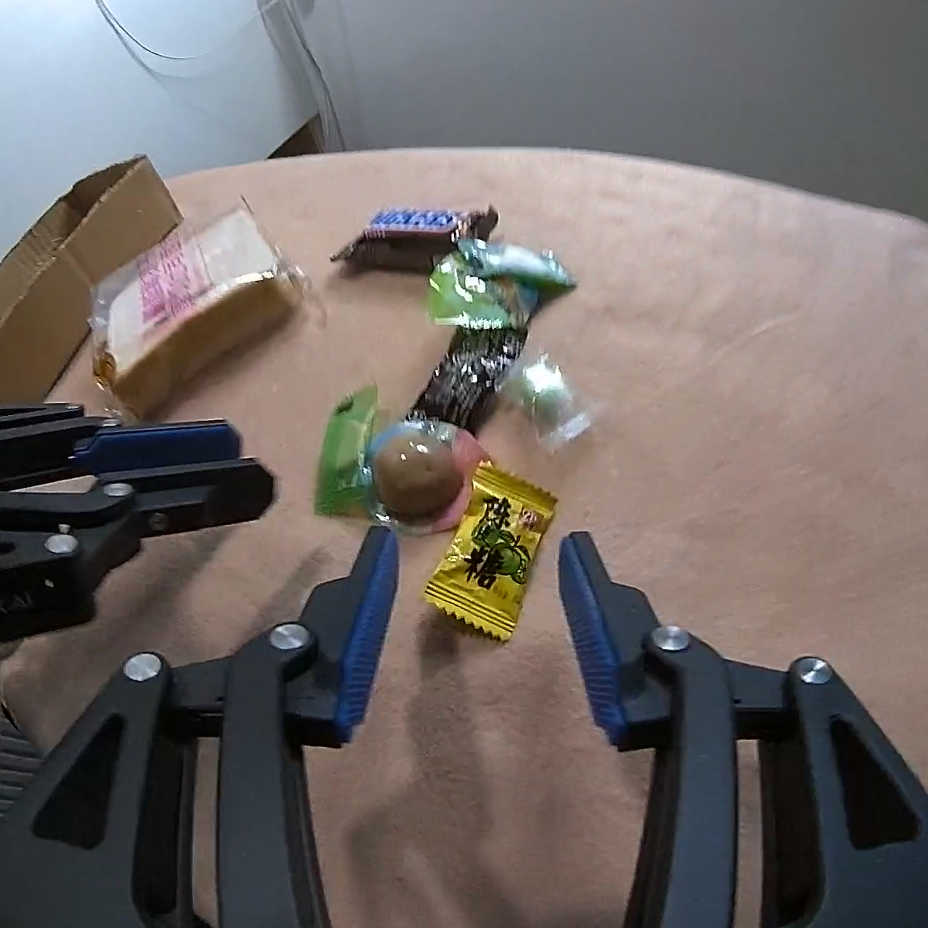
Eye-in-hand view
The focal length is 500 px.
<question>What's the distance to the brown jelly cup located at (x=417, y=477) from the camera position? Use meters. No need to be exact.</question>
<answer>About 0.16 m.</answer>
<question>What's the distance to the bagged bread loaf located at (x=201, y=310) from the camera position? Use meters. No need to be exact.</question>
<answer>About 0.20 m.</answer>
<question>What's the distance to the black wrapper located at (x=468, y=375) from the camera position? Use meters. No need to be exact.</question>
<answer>About 0.18 m.</answer>
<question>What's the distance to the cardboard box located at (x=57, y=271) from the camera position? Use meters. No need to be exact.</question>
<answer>About 0.23 m.</answer>
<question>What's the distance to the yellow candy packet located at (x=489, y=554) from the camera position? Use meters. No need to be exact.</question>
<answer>About 0.14 m.</answer>
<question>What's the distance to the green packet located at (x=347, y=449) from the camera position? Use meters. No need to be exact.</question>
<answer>About 0.17 m.</answer>
